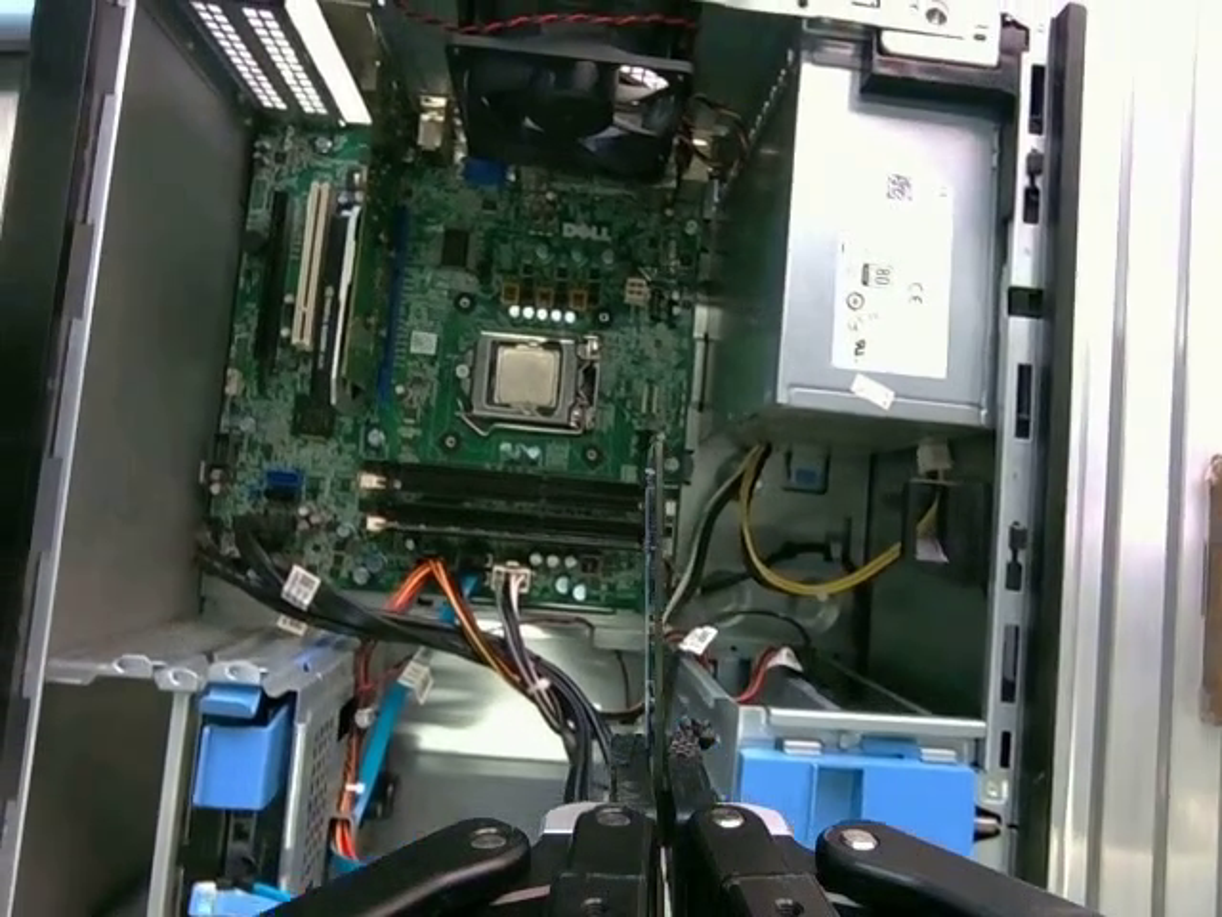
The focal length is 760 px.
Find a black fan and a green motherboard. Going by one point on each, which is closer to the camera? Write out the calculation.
Black fan: at (579, 96), depth ≈ 30.1 cm
Green motherboard: at (461, 354), depth ≈ 40.4 cm
Comparison: 30.1 < 40.4
Closer: black fan
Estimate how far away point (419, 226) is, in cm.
40.7
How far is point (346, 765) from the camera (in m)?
0.33
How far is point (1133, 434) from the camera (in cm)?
44.8
